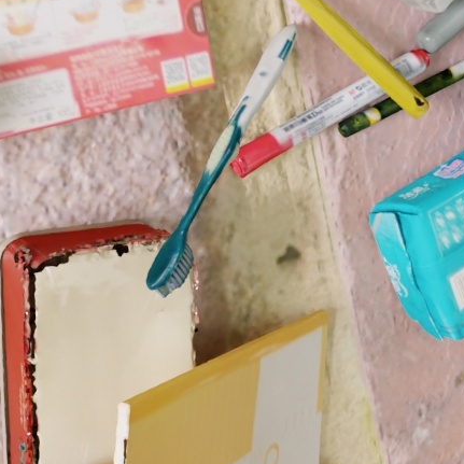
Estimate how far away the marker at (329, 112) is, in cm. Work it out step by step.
Edge pixels: (230, 168), (429, 54)
Actual span parallel to the image plane ≈ 13.5 cm
Span in the image = √((429 − 230)² + (168 − 54)²) = 229 px
Focal length ≈ 990 px
Depth = focal length × actual span ÷ span in the image = 990 × 13.5 ÷ 229 = 58.4 cm
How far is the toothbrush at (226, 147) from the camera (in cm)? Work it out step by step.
Edge pixels: (293, 25), (159, 296)
Actual span parallel to the image plane ≈ 15.6 cm
Span in the image = √((293 − 159)² + (296 − 25)²) = 302 px
Depth = focal length × actual span ÷ span in the image = 990 × 15.6 ÷ 302 = 51.1 cm
